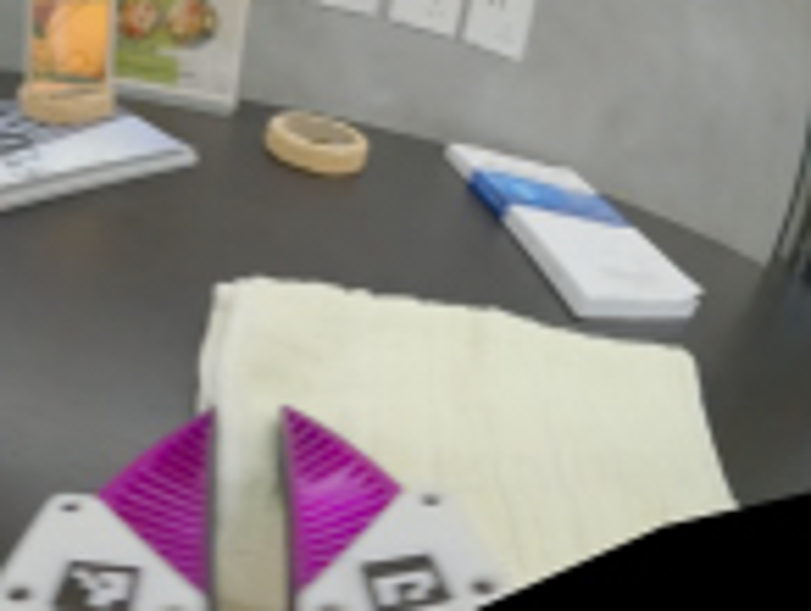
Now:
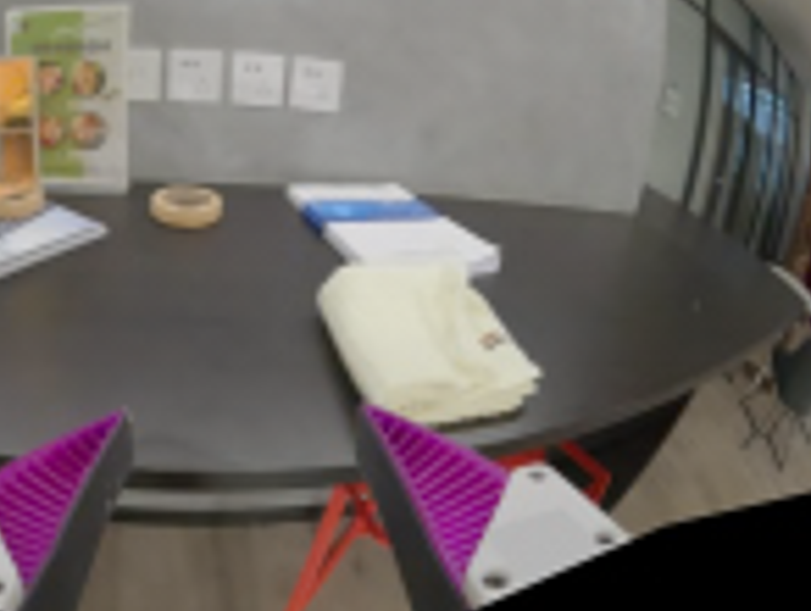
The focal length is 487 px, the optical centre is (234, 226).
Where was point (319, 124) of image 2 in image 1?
[495, 72]
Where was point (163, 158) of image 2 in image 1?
[288, 76]
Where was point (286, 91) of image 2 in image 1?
[461, 19]
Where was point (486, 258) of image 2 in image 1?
[684, 300]
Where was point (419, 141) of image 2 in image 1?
[602, 123]
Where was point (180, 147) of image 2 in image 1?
[312, 66]
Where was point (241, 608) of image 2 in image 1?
out of view
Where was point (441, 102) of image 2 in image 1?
[631, 81]
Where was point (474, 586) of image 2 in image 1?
on the gripper
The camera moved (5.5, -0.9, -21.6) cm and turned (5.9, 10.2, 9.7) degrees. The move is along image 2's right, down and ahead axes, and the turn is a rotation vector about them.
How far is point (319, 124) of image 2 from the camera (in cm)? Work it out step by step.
Same point in image 1: (495, 72)
Lens distortion: too large to triangulate
Estimated depth ≈ 83.3 cm
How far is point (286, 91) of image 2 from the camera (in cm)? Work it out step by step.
Same point in image 1: (461, 19)
Lens distortion: too large to triangulate
Estimated depth ≈ 80.4 cm
